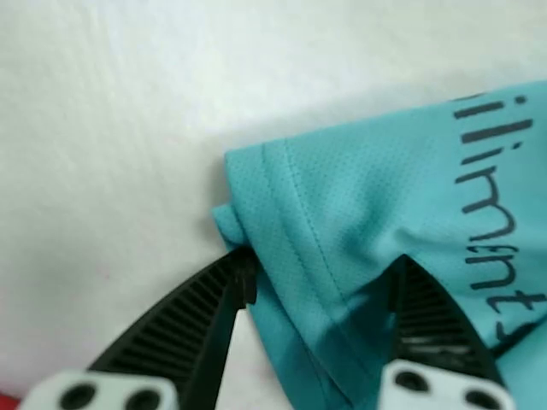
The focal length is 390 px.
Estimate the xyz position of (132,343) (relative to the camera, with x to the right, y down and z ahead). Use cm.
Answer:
(-3.2, 3.2, 9.0)

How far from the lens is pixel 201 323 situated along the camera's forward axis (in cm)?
9.8

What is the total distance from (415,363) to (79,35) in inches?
4.85

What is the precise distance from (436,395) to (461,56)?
9.6 cm

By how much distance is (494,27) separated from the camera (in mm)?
115

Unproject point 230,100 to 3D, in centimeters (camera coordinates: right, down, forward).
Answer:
(-1.3, -3.2, 11.9)

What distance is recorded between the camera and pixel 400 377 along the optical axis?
0.08 meters

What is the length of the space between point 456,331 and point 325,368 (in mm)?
58

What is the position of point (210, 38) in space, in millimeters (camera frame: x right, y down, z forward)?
(-18, -49, 114)

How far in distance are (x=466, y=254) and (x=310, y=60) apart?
0.08 m

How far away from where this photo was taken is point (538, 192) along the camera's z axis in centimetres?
11.7

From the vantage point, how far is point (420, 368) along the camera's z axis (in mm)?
79

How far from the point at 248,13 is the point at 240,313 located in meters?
0.10

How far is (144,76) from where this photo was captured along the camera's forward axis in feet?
0.38

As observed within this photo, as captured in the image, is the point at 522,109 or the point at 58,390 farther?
the point at 522,109

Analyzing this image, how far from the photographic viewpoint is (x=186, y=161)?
12.3 centimetres

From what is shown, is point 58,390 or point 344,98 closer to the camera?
point 58,390

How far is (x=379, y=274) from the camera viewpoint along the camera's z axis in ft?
0.41

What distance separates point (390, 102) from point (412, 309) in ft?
0.21

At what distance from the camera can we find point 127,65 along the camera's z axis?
0.377ft

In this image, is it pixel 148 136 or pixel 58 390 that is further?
pixel 148 136
